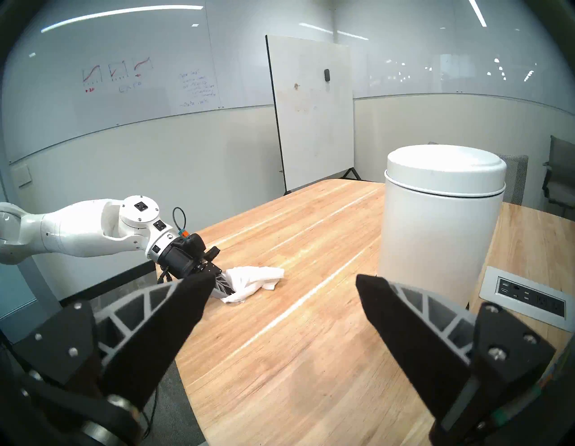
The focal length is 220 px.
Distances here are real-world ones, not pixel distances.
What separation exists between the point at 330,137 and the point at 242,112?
3.564 feet

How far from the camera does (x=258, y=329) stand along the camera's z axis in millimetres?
375

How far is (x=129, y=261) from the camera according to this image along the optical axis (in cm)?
176.7

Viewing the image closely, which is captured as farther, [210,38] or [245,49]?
[245,49]

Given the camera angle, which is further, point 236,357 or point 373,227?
point 373,227

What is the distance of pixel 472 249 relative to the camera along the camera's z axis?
251 millimetres

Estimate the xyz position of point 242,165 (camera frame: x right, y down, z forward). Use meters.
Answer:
(-0.417, -0.531, 2.201)

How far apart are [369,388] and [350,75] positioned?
9.927 ft

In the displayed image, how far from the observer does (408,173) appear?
0.265 metres

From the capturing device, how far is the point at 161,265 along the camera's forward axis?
1.366 feet

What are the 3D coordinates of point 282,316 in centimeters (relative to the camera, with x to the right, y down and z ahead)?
(-0.2, 18.3, 39.6)

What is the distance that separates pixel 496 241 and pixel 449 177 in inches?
18.55

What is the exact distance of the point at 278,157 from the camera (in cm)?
247.0

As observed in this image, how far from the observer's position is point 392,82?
7.540 feet

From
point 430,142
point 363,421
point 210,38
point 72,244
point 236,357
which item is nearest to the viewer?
point 363,421

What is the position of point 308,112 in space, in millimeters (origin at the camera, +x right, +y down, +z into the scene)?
(255, -1097, 2215)

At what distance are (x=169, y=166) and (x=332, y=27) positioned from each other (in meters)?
2.625

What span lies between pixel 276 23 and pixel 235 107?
3.357 feet

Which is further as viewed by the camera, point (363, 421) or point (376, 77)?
point (376, 77)

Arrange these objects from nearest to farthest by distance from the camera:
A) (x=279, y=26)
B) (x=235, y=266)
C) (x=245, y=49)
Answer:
(x=235, y=266) → (x=245, y=49) → (x=279, y=26)

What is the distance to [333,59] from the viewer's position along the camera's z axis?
2226mm

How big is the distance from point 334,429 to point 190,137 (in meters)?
2.034

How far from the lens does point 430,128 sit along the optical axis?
86.28 inches
